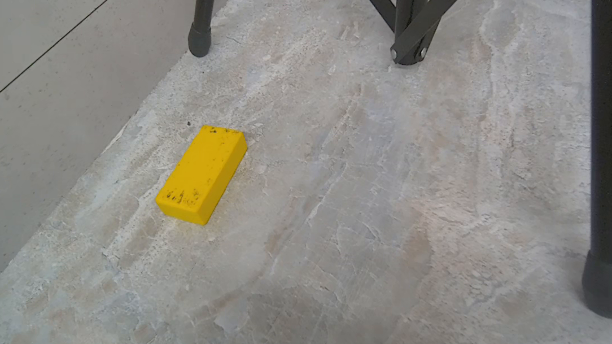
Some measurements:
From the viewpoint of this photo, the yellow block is 22.5 cm away.
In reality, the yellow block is 3.3 cm wide.
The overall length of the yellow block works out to 6.2 cm.
